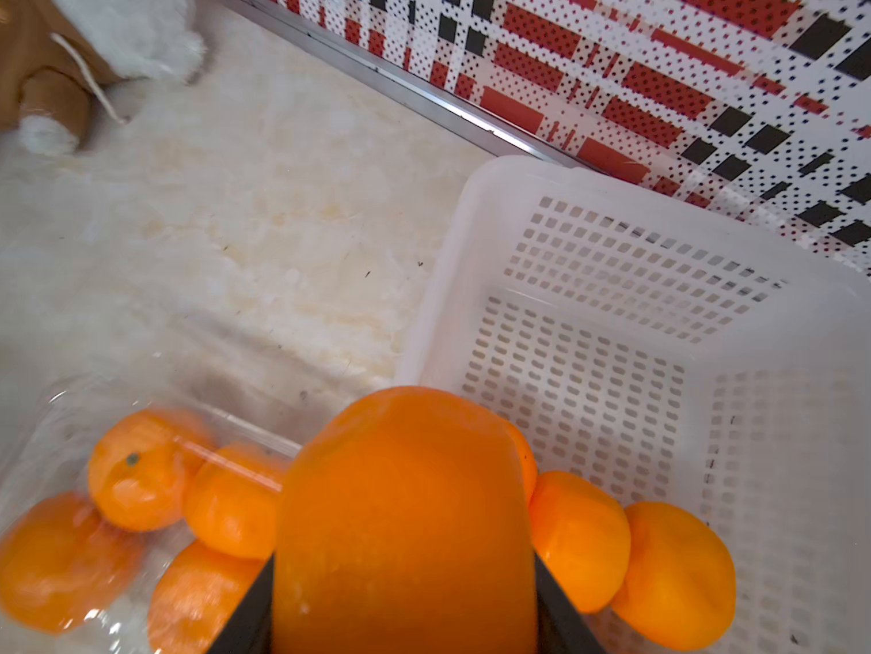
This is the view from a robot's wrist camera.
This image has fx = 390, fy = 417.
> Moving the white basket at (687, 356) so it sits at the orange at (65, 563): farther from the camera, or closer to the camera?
closer
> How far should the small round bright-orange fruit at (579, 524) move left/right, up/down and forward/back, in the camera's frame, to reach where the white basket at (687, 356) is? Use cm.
right: 13.9 cm, then up: 8.9 cm, then forward: 9.7 cm
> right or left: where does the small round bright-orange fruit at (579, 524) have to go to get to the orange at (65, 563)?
left
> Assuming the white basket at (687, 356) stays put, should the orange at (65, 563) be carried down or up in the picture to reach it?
up
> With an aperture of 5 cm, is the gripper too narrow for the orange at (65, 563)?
yes
